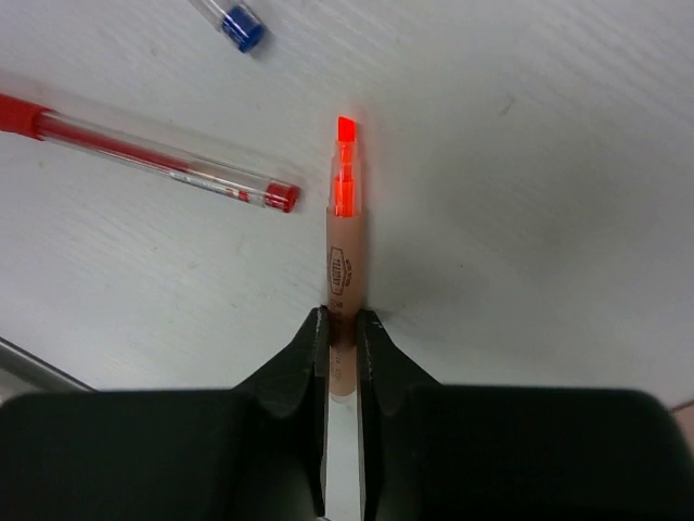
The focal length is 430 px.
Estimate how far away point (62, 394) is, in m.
0.034
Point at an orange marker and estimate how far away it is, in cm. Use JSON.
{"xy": [345, 223], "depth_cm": 12.3}
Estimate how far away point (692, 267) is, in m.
0.112
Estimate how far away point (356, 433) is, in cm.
18.6
